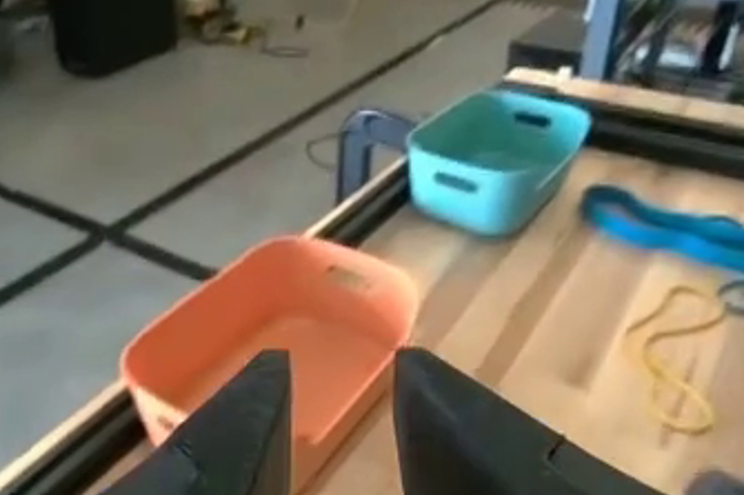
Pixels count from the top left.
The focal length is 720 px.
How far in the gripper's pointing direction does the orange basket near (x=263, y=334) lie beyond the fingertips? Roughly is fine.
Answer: The orange basket near (x=263, y=334) is 30 cm ahead.
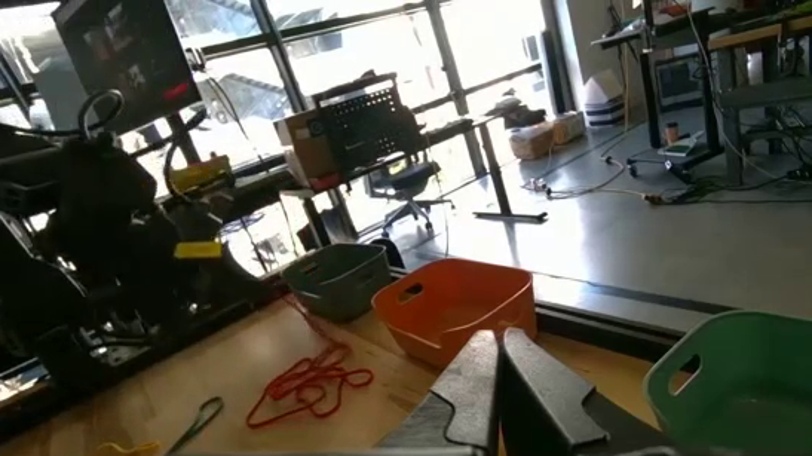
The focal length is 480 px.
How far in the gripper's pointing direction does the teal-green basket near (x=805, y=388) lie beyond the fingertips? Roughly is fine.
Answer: The teal-green basket near (x=805, y=388) is 13 cm ahead.
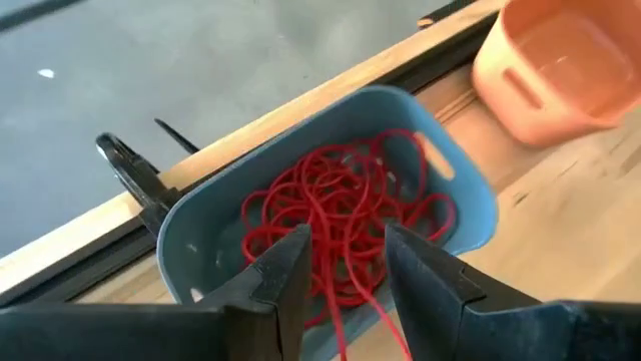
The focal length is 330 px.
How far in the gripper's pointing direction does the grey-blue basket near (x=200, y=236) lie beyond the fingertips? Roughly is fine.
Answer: The grey-blue basket near (x=200, y=236) is 6 cm ahead.
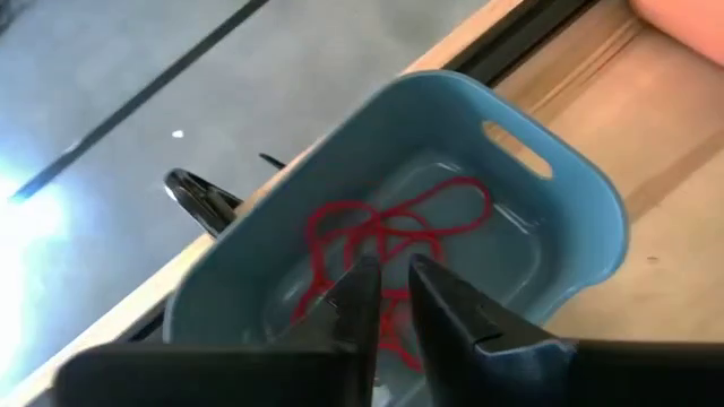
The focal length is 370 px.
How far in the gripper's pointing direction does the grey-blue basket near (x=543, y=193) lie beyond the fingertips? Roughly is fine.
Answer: The grey-blue basket near (x=543, y=193) is 4 cm ahead.
